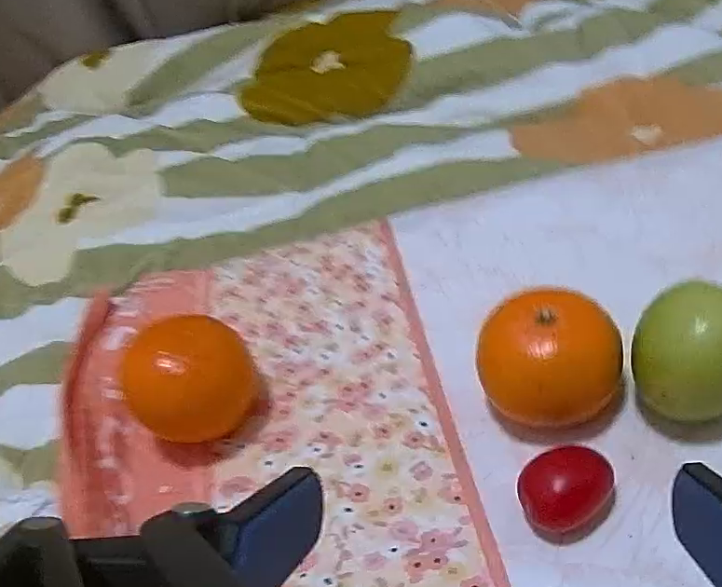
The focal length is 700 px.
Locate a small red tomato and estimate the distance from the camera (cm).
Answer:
(564,486), 23.0 cm

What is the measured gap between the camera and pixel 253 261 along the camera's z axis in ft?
1.338

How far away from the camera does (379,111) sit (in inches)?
35.11

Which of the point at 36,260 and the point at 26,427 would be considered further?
the point at 36,260

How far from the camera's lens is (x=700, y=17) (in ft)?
3.091

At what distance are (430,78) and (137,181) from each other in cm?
40.4

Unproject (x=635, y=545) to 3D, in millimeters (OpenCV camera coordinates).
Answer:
(97, 92, 226)

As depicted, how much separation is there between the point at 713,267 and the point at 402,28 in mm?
731

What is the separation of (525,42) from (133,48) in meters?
0.730

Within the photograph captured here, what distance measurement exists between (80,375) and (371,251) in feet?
0.563

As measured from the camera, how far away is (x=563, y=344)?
0.253 metres

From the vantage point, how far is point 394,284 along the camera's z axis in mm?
362

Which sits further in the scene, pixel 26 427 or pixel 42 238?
pixel 42 238

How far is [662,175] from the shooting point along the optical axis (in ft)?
1.244

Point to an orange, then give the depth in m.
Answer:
(549,355), 0.253 m

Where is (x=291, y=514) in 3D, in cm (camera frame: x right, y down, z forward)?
(-1.5, 4.3, 13.3)

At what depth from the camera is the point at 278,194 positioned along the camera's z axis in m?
0.813

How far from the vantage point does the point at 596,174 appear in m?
0.394

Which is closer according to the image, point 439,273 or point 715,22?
point 439,273

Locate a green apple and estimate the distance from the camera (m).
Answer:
(700, 350), 0.228 m
